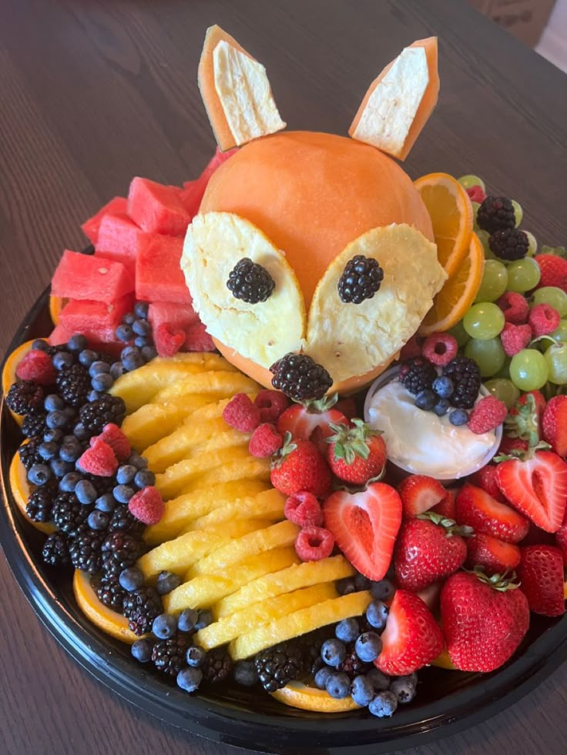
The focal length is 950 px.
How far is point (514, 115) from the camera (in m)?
0.742
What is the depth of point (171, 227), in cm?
55.6
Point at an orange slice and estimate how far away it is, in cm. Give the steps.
Position in the image: (447, 217)
Opposite edges: (437, 173), (458, 267)
Apparent span = √((458 − 437)² + (267 − 173)²) = 96 px
Actual span ≈ 5.2 cm
Depth = focal length × actual span / apparent span = 950 × 5.2 / 96 = 51.5 cm
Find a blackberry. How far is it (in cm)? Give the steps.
Position in the image: (300, 377)
Opposite edges: (270, 368), (330, 387)
Apparent span = √((330 − 270)² + (387 − 368)²) = 63 px
Actual span ≈ 3.0 cm
Depth = focal length × actual span / apparent span = 950 × 3.0 / 63 = 45.2 cm
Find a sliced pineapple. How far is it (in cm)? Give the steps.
Position in the image: (300, 624)
Opposite edges: (229, 650), (370, 596)
Apparent span = √((370 − 229)² + (650 − 596)²) = 151 px
Actual span ≈ 7.1 cm
Depth = focal length × actual span / apparent span = 950 × 7.1 / 151 = 44.7 cm
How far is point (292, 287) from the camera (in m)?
0.449
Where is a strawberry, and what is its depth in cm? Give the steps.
Position in the image: (365, 526)
Opposite edges: (358, 492), (377, 581)
Apparent span = √((377 − 358)² + (581 − 492)²) = 91 px
Actual span ≈ 4.5 cm
Depth = focal length × actual span / apparent span = 950 × 4.5 / 91 = 47.0 cm
